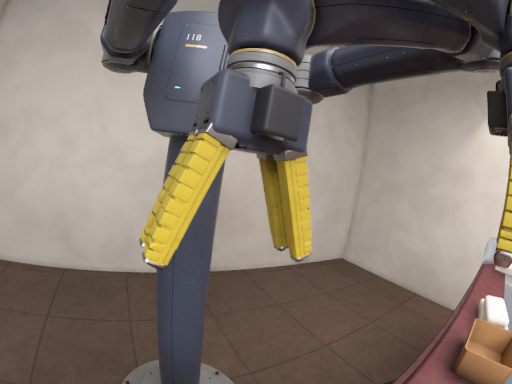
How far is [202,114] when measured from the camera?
0.576 feet

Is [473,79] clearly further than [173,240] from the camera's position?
Yes

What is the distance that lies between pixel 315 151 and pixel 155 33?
2246mm

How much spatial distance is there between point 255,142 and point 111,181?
1771 millimetres

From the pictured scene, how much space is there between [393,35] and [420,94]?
2870 mm

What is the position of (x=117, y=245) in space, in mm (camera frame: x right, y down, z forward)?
(-1110, 429, 1667)

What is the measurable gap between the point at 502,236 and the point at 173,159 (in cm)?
56.3

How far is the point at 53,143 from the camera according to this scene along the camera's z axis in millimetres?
1290

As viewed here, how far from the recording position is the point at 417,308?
174.0 cm

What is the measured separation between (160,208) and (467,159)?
2.71 metres

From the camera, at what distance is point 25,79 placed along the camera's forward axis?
3.447 feet

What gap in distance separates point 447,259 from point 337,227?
4.702ft

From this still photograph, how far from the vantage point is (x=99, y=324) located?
3.412 ft

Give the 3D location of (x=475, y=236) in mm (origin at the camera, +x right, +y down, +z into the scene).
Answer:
(2117, 429, 1595)

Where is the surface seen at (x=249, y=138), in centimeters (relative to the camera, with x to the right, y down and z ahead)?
(-0.5, -3.9, 17.4)

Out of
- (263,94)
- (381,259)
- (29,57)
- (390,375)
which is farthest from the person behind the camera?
(381,259)

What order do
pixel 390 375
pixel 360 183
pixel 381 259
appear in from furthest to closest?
pixel 360 183 > pixel 381 259 > pixel 390 375

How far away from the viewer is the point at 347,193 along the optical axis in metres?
2.88

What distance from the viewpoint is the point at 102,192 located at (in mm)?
1552

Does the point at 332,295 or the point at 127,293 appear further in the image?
the point at 332,295

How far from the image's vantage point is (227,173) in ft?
6.70

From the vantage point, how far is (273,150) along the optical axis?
190 millimetres

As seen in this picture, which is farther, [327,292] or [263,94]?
[327,292]
